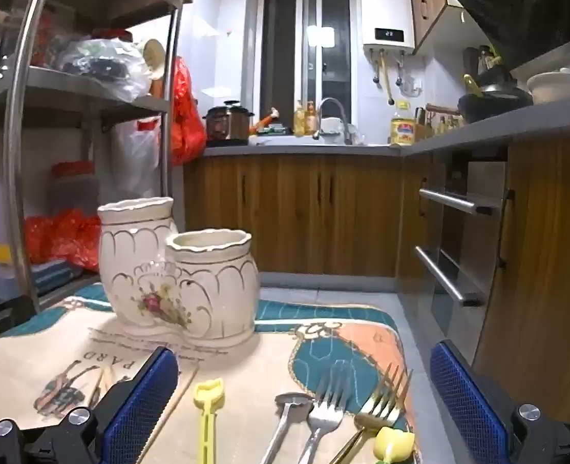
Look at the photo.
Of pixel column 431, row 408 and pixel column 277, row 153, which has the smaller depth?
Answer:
pixel column 431, row 408
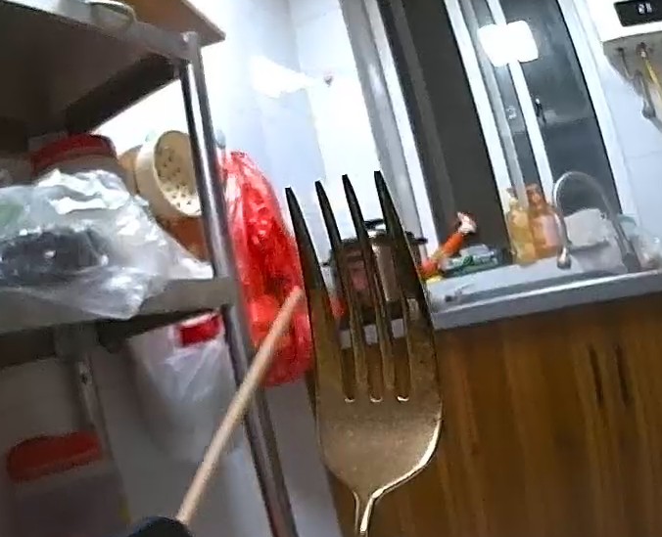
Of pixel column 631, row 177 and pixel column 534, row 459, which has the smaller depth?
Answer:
pixel column 534, row 459
